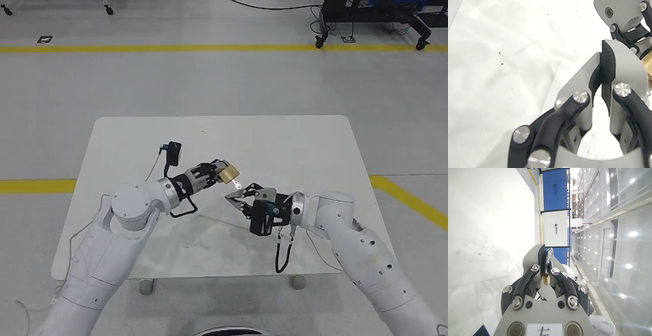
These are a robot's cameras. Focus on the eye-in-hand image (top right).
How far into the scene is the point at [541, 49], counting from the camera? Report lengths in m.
0.353

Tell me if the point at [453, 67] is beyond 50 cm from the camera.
No.

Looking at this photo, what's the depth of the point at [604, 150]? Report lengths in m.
0.306

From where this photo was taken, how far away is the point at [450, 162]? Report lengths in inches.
9.7

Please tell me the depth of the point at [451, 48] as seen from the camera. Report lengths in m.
0.302

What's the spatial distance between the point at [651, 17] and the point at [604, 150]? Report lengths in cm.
25.2

